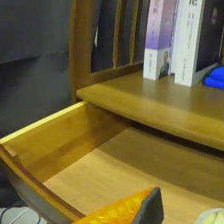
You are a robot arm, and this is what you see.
- Could you estimate how much farther the spot at pixel <114, 76> is from the camera than the spot at pixel <63, 155> in centimetres? No need to be exact.
- 8 cm
- which of the spot at pixel <175, 30> and the spot at pixel <108, 105> does the camera see from farther away
- the spot at pixel <175, 30>
- how far between the spot at pixel <114, 76> and the drawer at <106, 169>
Give it in centimetres. No need to be exact.
- 20 cm
